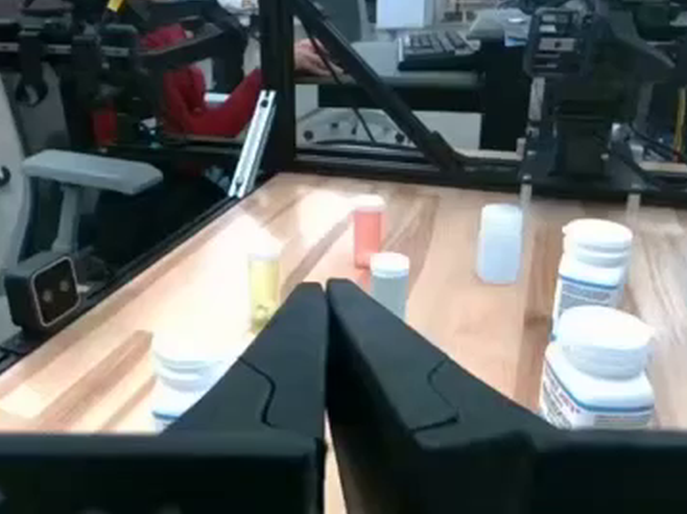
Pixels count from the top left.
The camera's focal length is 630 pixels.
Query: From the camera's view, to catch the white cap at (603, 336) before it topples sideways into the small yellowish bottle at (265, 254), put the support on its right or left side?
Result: Left
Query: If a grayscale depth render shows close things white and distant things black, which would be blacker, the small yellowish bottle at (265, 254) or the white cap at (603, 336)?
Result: The small yellowish bottle
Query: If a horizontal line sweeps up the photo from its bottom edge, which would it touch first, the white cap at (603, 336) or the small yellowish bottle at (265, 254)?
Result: The white cap
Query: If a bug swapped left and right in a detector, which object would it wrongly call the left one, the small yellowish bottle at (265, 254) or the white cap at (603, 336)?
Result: The white cap
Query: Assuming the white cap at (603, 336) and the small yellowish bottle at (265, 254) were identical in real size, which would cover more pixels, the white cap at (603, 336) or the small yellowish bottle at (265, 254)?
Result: The white cap
